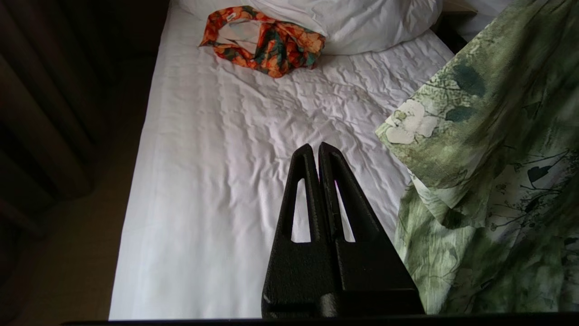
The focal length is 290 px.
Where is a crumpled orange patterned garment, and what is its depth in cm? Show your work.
Pixel: (264, 38)
Edge pixels: (252, 68), (271, 17)
Size in the image = √((271 - 252)² + (68 - 17)²) = 54 px
True size ≈ 18.9 cm
Distance from the camera = focal length · true size / size in the image = 290 · 18.9 / 54 = 101.5 cm
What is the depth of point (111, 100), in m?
1.732
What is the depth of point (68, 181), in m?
1.233
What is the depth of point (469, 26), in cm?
176.9
